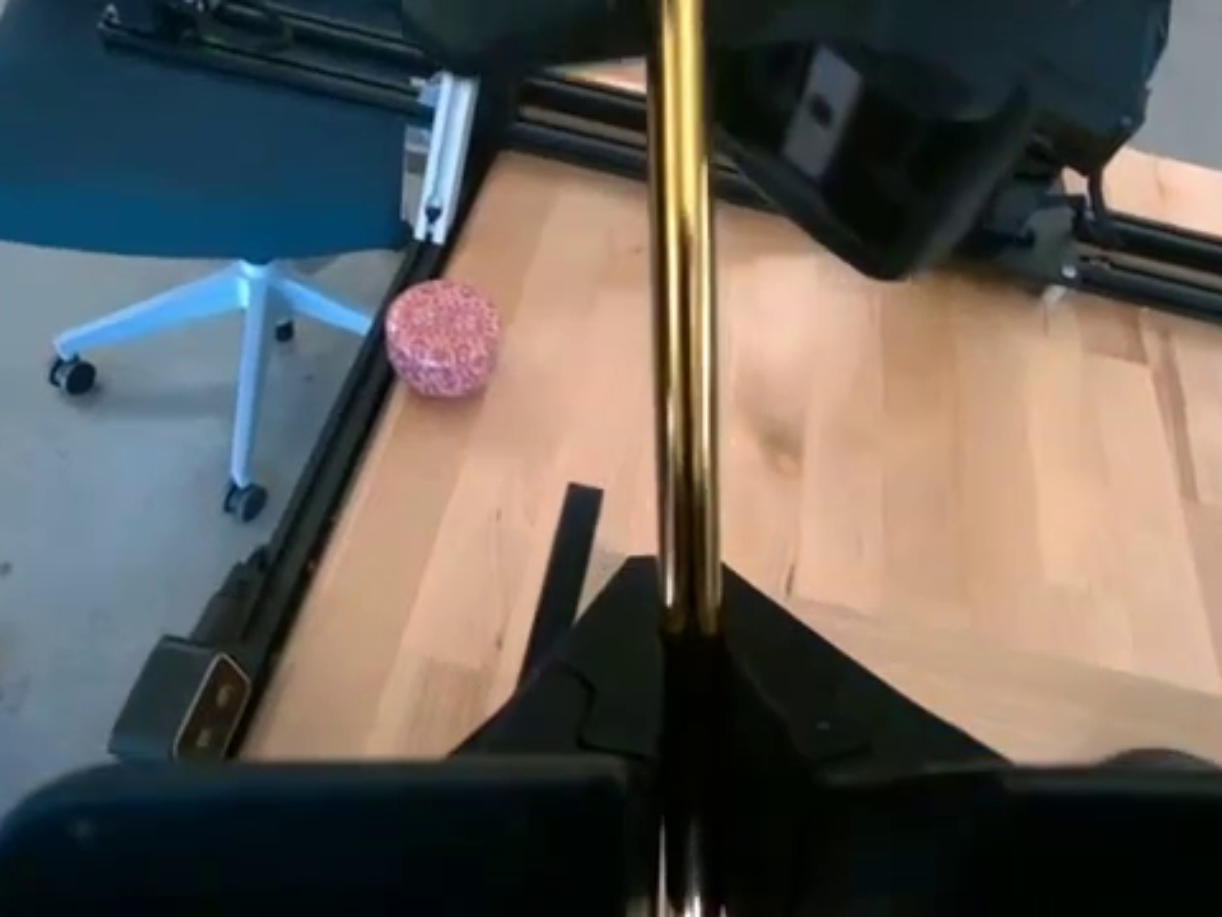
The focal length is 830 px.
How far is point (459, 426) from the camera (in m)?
0.463
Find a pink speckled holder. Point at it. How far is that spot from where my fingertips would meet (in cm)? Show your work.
Where the fingertips would meet: at (683, 594), depth ≈ 10.9 cm
Pink speckled holder: at (439, 317), depth ≈ 45.1 cm
Ahead = object depth − fingertip depth = 45.1 − 10.9 = 34.2 cm
Right of the fingertips ≈ -10.0 cm
Down from the fingertips ≈ -9.3 cm
Distance = √(ahead² + right² + down²) = √(34.2² + (-10.0)² + (-9.3)²) = 36.8 cm
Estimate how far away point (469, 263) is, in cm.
53.0
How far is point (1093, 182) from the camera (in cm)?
57.3
